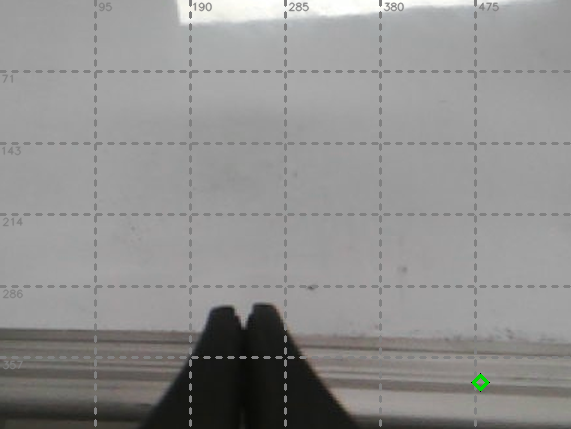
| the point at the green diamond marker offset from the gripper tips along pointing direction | 41 mm. |
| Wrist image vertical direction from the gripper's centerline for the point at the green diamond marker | Down. |
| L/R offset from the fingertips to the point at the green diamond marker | Right 61 mm. |
